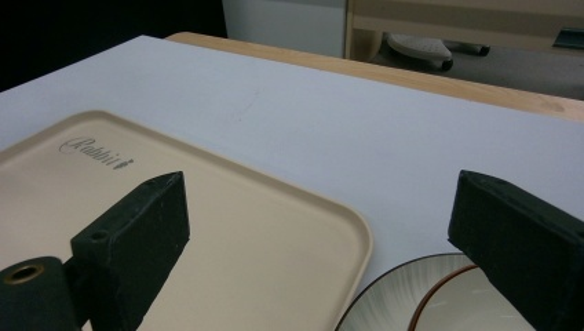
In the comparison between pixel (401, 47) and pixel (205, 266), the closer to the camera is pixel (205, 266).
From the lens, pixel (310, 43) is about 1465 millimetres away.
From the viewpoint of this photo, pixel (238, 188) is 267 millimetres away.
From the viewpoint of this photo, pixel (164, 19) is 1140 millimetres away.
